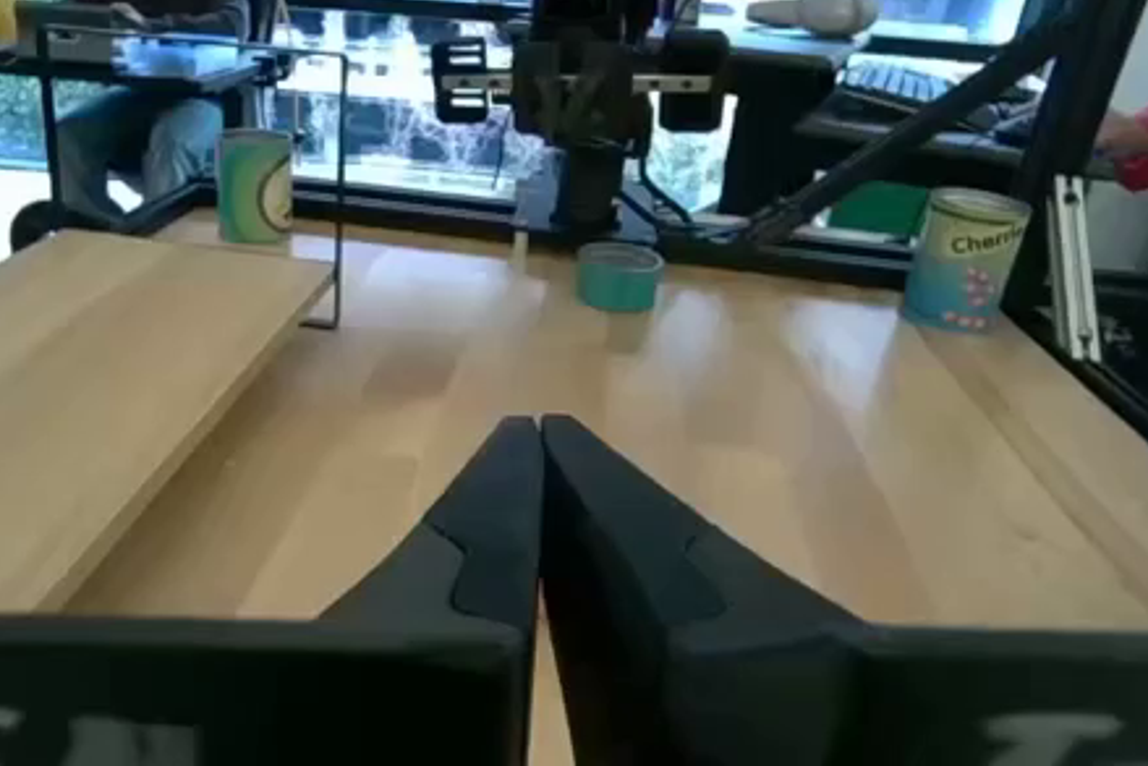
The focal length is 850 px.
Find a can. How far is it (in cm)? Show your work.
Position in the image: (976, 218)
Edge pixels: (948, 328), (984, 191)
Apparent span = √((984 - 948)² + (328 - 191)²) = 142 px
Actual span ≈ 10.4 cm
Depth = focal length × actual span / apparent span = 850 × 10.4 / 142 = 62.3 cm
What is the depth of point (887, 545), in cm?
39.5
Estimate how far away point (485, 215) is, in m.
0.781
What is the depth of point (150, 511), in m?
0.380
